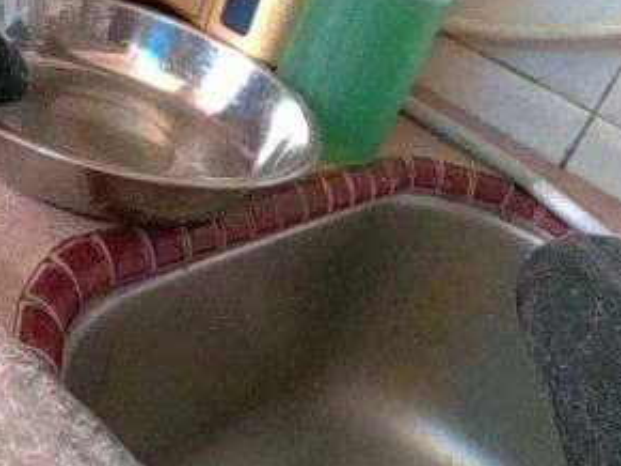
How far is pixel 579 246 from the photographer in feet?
0.329

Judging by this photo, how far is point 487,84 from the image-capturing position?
542mm

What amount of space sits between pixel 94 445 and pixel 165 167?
0.582 feet

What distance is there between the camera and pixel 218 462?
14.88 inches

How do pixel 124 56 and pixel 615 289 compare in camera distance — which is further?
pixel 124 56

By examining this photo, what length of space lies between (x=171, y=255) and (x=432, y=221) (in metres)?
0.181

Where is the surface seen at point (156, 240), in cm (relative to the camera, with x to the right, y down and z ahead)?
(-5.0, 0.2, 27.7)

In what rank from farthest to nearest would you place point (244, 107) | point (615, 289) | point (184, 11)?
point (184, 11), point (244, 107), point (615, 289)

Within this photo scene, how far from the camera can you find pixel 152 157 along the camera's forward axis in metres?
0.331

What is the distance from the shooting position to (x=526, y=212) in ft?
1.498

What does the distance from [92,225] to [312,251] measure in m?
0.106

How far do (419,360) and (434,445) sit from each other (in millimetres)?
48

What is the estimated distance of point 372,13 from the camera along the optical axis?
37.7 centimetres

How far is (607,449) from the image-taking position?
0.285ft

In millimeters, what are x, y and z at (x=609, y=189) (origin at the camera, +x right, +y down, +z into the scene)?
(167, -25, 516)

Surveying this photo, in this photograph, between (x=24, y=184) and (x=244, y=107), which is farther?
(x=244, y=107)

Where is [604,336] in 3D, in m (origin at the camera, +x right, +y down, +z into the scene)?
(0.028, 0.010, 0.088)

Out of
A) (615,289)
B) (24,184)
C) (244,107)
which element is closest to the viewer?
(615,289)

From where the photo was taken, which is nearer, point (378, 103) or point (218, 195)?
point (218, 195)

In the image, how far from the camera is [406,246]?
0.420 m

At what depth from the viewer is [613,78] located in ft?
1.656

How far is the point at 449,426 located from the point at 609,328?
409 millimetres

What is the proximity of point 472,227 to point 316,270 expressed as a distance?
0.116 meters
